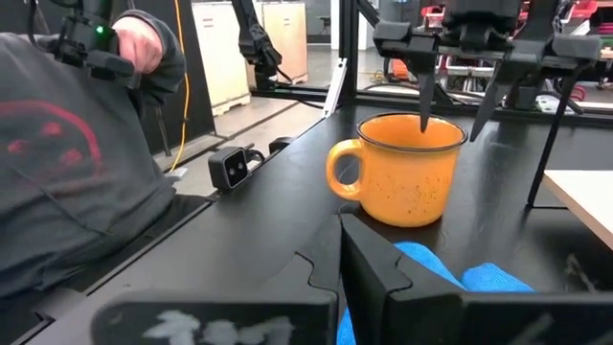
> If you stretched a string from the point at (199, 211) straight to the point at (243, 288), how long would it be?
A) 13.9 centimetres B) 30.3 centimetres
A) 13.9 centimetres
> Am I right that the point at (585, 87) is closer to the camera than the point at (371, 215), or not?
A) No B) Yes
A) No
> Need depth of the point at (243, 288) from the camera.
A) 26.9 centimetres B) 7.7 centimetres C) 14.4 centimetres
A) 26.9 centimetres
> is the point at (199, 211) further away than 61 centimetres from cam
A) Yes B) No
B) No
